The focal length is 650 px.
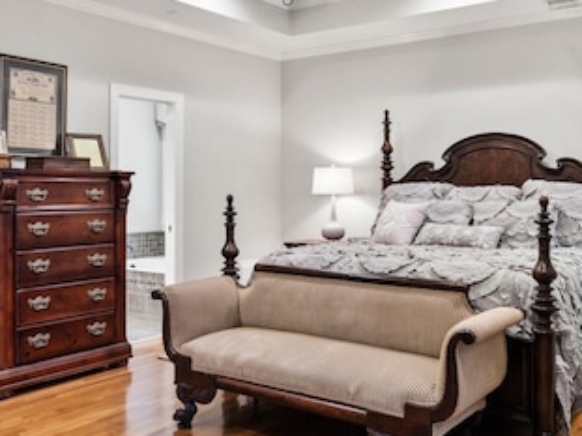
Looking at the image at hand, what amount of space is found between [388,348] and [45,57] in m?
3.17

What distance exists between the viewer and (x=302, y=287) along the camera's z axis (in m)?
3.52

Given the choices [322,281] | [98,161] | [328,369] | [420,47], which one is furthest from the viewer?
[420,47]

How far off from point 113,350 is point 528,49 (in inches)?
154

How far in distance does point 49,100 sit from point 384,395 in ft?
10.6

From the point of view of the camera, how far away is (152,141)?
8356 mm

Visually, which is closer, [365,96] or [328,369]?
[328,369]

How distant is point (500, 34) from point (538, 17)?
347 millimetres

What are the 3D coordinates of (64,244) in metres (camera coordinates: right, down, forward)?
(-1.45, 0.16, 4.24)

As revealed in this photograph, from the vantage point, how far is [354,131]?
614 cm

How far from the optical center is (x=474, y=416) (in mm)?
3018

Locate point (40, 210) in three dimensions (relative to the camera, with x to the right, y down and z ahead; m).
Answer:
(-1.56, -0.05, 4.10)

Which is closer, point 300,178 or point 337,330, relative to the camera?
point 337,330

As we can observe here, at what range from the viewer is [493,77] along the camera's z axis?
17.3ft

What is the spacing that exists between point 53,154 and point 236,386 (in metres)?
2.37

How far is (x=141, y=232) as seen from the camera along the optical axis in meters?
8.09

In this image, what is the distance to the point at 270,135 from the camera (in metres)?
6.55

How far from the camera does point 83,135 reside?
4739 mm

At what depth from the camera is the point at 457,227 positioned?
456 centimetres

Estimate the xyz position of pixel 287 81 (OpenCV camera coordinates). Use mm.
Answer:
(-32, -1413, 6622)

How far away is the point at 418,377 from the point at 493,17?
135 inches

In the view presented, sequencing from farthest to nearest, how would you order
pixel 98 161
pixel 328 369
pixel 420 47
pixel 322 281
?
pixel 420 47, pixel 98 161, pixel 322 281, pixel 328 369

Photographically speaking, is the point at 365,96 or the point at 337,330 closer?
the point at 337,330
